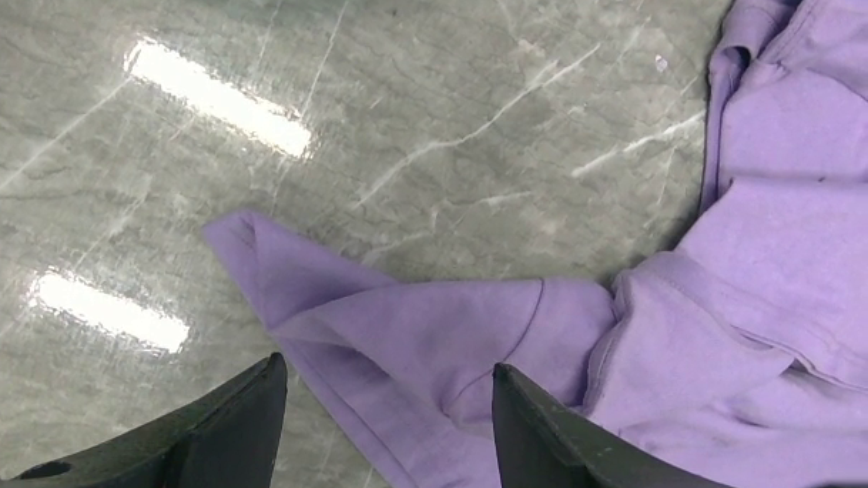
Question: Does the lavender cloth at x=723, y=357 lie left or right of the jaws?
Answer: Right.

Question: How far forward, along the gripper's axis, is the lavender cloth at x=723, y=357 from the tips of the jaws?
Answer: About 2.3 in.

